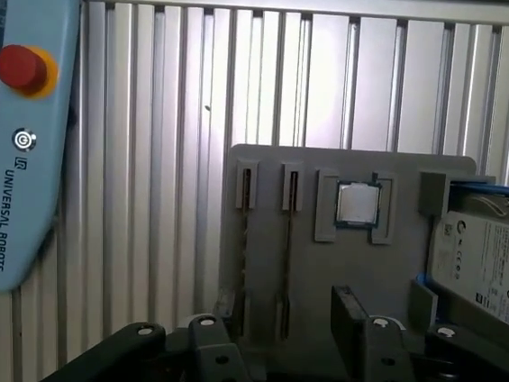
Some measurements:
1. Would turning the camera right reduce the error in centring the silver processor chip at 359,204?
yes
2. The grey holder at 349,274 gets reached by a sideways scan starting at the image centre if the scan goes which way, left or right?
right
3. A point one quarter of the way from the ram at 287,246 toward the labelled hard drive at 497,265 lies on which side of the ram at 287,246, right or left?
right
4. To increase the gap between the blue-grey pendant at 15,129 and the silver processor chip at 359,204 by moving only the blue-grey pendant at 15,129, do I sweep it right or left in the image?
left
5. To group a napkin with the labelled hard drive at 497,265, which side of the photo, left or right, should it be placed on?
right
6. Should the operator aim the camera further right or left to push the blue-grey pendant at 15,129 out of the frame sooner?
right
